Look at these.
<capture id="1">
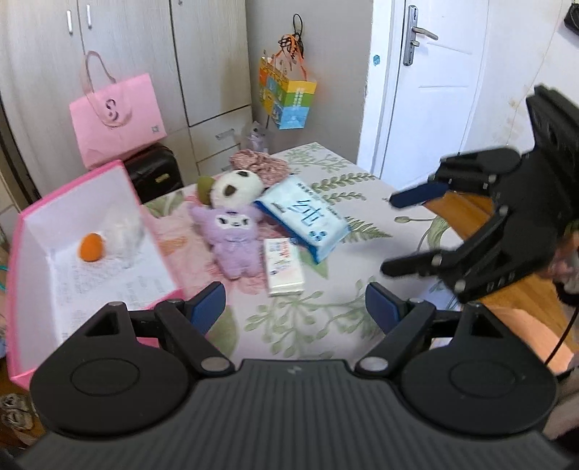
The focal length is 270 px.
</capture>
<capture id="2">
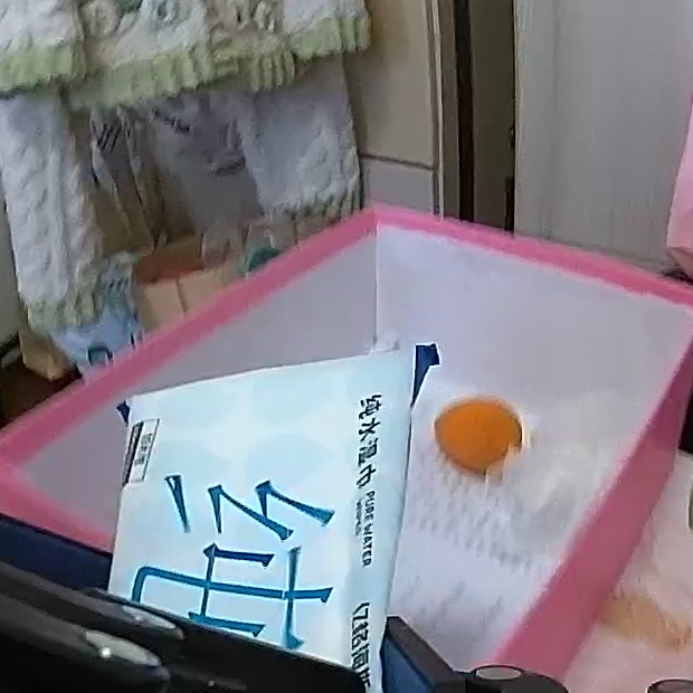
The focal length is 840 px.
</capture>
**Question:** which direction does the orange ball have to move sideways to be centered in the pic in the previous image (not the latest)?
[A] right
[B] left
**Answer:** A

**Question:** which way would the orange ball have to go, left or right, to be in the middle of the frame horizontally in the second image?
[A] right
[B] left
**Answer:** B

